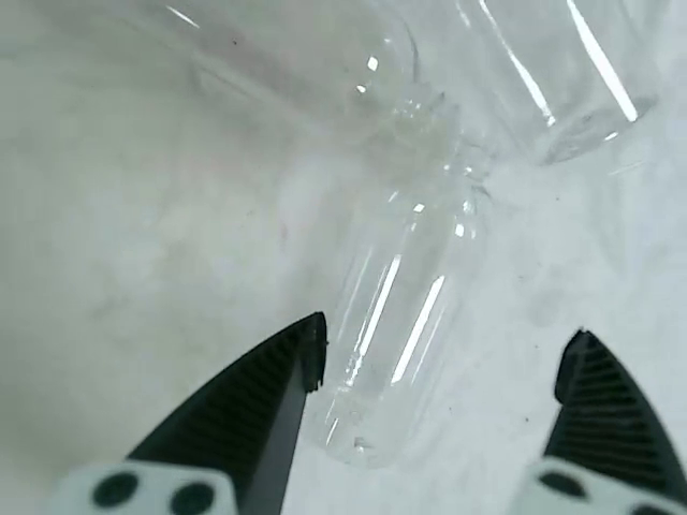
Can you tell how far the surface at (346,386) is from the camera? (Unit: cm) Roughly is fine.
19 centimetres.
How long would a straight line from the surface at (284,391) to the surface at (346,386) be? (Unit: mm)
95 millimetres.
